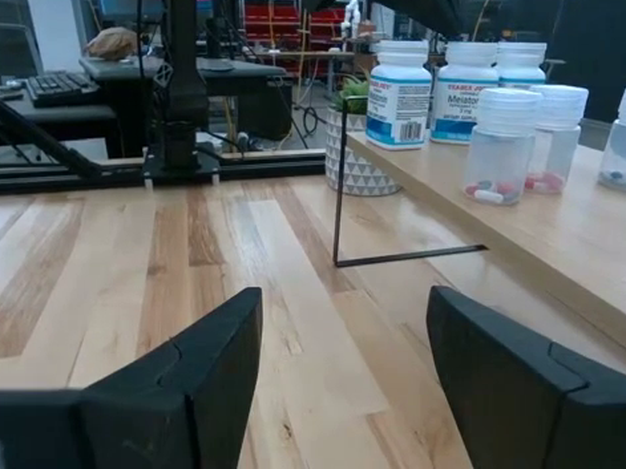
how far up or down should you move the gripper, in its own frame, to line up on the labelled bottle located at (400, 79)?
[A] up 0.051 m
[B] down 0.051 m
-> [A]
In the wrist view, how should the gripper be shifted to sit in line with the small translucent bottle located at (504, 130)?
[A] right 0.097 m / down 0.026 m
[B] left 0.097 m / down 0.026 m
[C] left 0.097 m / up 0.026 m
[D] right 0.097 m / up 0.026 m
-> [D]
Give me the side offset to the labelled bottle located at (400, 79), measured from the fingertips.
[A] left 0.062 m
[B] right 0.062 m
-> [B]
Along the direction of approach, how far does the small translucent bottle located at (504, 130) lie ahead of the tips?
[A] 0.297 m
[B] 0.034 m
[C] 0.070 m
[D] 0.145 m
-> [D]
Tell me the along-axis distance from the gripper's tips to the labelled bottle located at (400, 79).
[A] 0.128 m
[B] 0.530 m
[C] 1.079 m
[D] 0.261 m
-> [D]
